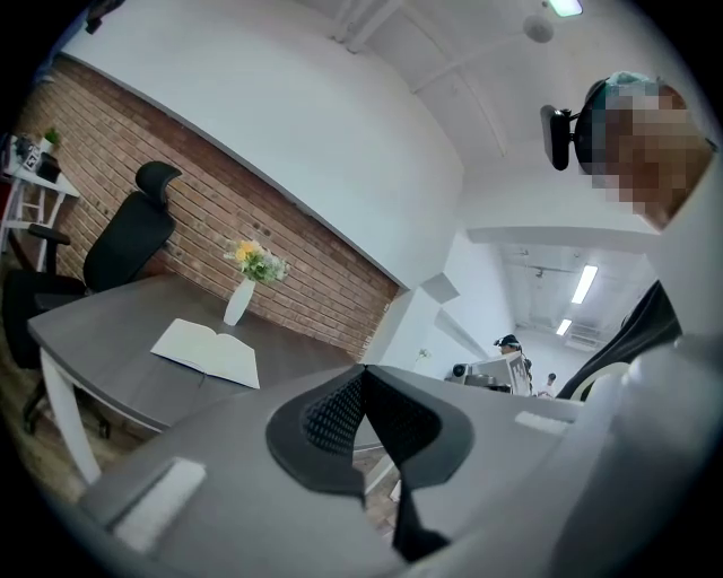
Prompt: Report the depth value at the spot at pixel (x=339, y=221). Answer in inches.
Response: 34.7

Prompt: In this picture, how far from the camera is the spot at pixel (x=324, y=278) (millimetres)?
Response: 1024

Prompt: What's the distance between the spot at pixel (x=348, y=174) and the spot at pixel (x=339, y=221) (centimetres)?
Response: 28.5

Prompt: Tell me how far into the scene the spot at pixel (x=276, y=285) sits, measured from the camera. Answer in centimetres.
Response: 88.1

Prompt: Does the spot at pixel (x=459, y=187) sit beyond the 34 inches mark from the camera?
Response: yes

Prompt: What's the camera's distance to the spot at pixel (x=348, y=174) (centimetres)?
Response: 85.9

